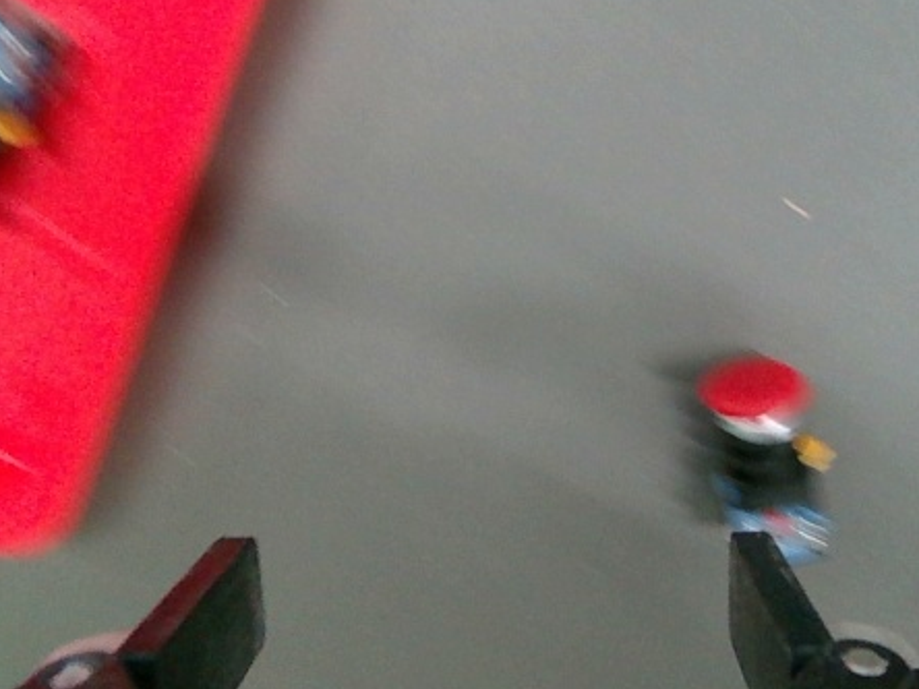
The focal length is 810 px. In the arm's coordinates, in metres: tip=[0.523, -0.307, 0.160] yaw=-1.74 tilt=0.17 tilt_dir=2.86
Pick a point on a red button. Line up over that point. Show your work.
Red button: at (762, 439)
Where the gripper would land: (530, 332)
Offset right in the image ~ 0.088 m
Offset up in the image ~ -0.036 m
Image right, in the arm's axes = (cos(yaw), sin(yaw)) = (cos(-1.74), sin(-1.74)) = (-0.168, -0.986)
Image up, in the arm's axes = (-sin(yaw), cos(yaw)) = (0.986, -0.168)
Move = offset right * image right + offset up * image up = 0.088 * (-0.168, -0.986) + (-0.036) * (0.986, -0.168) = (-0.050, -0.081) m
Goal = tip + move = (0.523, -0.307) + (-0.050, -0.081) = (0.473, -0.388) m
Length of the move = sqrt((-0.050)**2 + (-0.081)**2) = 0.095 m
Lined up before moving (within 0.02 m)? 0.095 >= 0.02, so no
